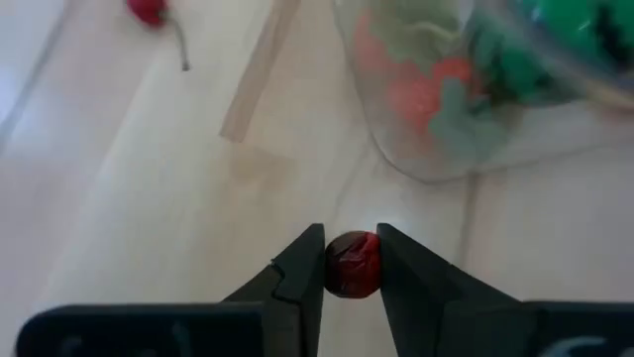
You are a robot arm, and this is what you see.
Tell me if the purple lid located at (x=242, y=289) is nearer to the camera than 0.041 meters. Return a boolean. Not in this picture
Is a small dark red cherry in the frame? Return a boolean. True
